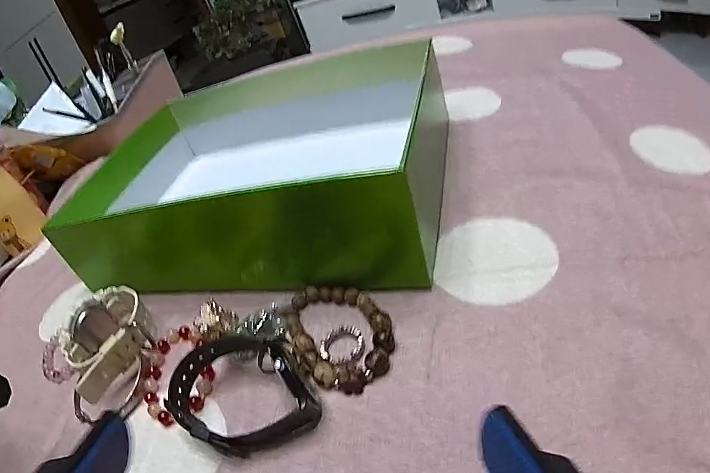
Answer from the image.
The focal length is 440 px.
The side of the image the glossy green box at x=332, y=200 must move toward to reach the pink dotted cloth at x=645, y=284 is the right.
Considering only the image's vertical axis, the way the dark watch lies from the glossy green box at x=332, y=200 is down.
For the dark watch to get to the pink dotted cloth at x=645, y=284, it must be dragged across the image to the right.
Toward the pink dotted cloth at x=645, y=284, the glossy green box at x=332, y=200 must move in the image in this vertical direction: down.
